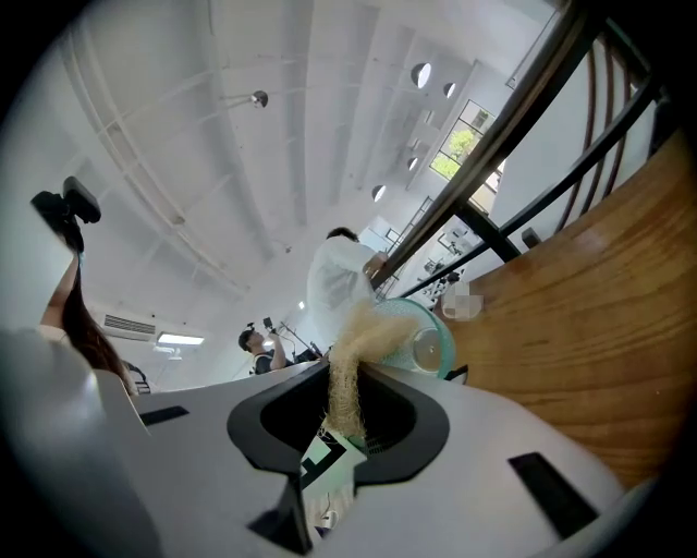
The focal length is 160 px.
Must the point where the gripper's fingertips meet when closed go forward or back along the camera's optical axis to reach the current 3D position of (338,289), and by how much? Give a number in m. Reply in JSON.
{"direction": "forward", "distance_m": 0.712}

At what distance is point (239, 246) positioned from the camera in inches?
118.24

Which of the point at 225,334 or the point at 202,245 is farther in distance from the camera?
the point at 225,334

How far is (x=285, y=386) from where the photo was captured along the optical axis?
0.069 meters

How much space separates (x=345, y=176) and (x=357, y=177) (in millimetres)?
527

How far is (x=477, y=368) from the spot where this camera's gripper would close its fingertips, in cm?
37.1

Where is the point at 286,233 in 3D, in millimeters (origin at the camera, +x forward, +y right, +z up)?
(3914, -1446, 1173)

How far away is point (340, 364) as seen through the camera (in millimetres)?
95

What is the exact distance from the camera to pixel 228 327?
3.651 meters

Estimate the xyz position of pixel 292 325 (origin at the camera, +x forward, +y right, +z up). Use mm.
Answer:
(3912, -1299, -1103)

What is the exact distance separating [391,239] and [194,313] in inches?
223.50

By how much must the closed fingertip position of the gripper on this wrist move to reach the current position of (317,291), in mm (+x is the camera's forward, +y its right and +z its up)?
(723, -133, -2)

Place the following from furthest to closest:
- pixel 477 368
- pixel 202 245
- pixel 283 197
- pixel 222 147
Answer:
pixel 283 197, pixel 202 245, pixel 222 147, pixel 477 368

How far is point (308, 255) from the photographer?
4.213 m

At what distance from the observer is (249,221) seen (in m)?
2.863

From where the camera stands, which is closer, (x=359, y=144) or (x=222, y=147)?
(x=222, y=147)

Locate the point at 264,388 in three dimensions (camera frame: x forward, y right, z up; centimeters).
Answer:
(6.6, -3.8, -5.1)

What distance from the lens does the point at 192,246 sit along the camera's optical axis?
2.132 meters

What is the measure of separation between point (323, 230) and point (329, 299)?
393.3 cm

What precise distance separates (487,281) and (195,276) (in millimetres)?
3793

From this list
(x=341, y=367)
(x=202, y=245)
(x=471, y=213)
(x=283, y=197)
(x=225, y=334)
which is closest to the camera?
(x=341, y=367)

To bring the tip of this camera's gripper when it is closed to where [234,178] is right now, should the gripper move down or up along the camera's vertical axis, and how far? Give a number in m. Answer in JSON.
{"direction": "up", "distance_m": 1.670}

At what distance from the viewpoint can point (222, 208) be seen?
7.351ft

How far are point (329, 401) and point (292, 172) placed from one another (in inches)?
145.22

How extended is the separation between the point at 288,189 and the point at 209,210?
5.213 ft

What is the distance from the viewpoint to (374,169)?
4.444m

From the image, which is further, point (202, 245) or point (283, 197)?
point (283, 197)
